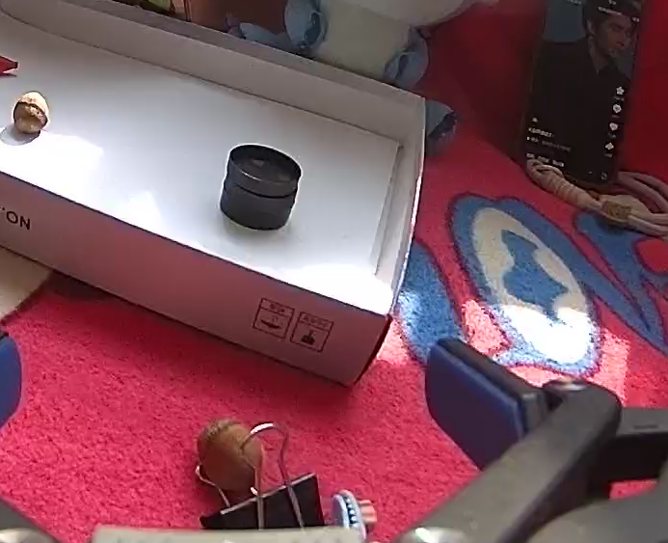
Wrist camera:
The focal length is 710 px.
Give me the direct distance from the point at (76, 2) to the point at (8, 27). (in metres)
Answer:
About 0.049 metres.
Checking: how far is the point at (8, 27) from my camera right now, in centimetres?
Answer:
About 41.8 centimetres.
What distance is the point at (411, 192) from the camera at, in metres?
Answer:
About 0.327 metres.
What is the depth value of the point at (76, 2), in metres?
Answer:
About 0.428 metres.
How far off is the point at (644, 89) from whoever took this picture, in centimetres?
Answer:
About 48.9 centimetres.
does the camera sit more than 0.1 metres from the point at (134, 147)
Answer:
Yes.
